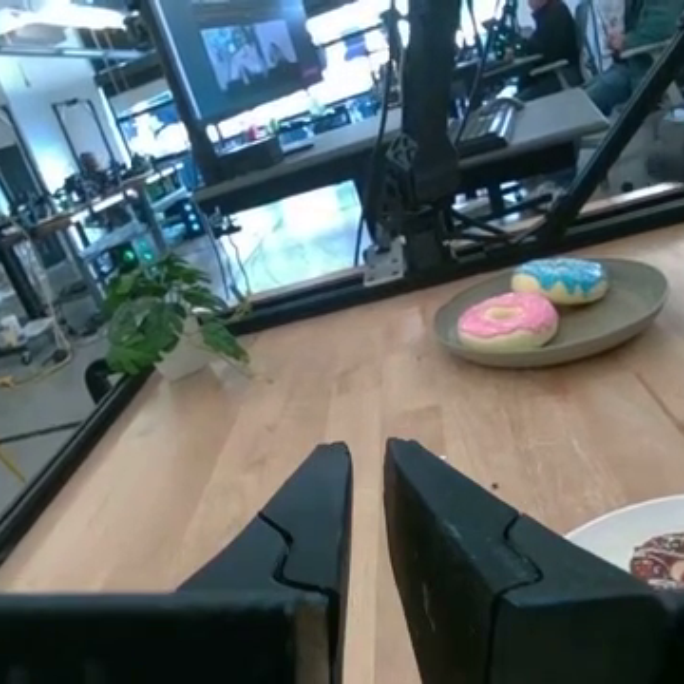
To grasp the pink-iced donut at (512,323), the gripper must open about 7.8 cm.
The segment joining the pink-iced donut at (512,323) and the grey plate at (599,323) has a length of 6.8 cm.
In camera coordinates, the blue-iced donut at (567,278) has a depth of 50.2 cm.
